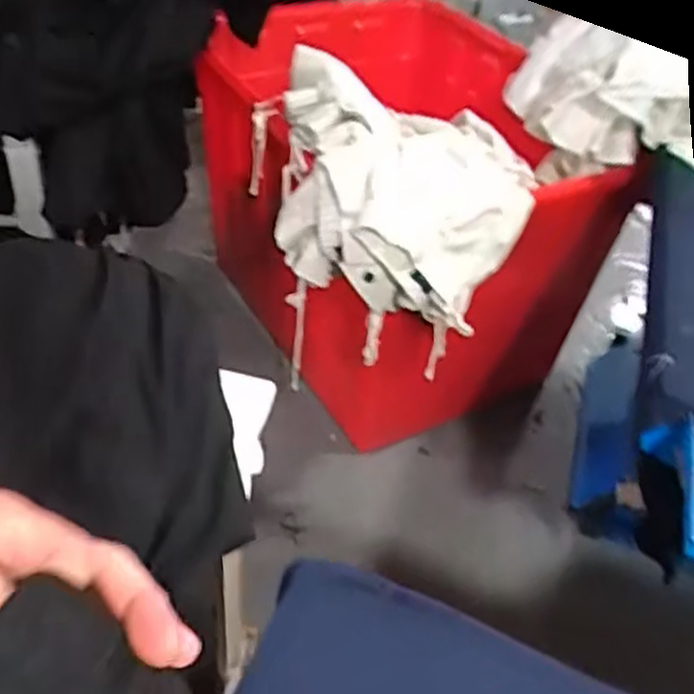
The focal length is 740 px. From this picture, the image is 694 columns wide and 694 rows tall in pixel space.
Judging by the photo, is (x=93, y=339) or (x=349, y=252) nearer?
(x=93, y=339)

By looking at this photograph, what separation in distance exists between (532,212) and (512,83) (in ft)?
1.53

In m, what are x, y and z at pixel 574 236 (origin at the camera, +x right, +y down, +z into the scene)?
(0.429, -0.209, 1.396)

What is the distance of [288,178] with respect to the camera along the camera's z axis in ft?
4.31

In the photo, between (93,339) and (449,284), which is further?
(449,284)

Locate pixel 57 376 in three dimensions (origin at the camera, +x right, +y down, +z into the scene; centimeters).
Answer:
(-27.2, 2.7, 69.6)

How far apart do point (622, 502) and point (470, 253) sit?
68.0 centimetres

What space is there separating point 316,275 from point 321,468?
1.629ft

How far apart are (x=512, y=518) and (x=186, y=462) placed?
3.466ft

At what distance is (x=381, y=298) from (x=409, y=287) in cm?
6.0

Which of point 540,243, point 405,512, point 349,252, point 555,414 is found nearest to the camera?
point 349,252

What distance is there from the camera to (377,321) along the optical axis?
3.850ft

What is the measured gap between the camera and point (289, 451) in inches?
59.73

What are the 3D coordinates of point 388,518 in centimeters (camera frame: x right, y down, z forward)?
(8.7, 35.8, 155.1)

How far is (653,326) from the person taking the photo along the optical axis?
2.908 ft

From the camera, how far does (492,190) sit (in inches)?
46.64

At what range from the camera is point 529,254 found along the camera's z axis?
1266 millimetres

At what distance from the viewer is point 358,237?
42.63 inches

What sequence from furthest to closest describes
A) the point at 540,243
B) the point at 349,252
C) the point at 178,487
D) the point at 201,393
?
the point at 540,243 → the point at 349,252 → the point at 201,393 → the point at 178,487

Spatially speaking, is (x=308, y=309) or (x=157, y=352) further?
(x=308, y=309)

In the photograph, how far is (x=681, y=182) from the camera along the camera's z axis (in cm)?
111.1

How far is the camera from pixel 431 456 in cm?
161.9

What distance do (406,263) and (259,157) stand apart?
0.49 m
